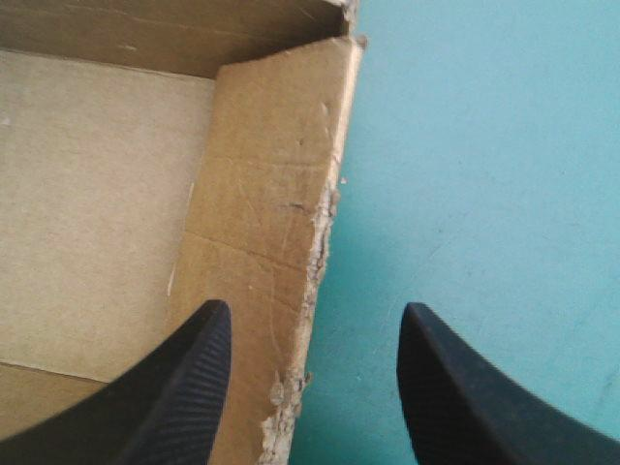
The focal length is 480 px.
The camera's distance to the point at (394, 408) comes out to 10.3 inches.
The camera's distance to the point at (568, 71) comes out to 10.3 inches.
The camera's distance to the point at (198, 432) comes out to 3.7 inches.
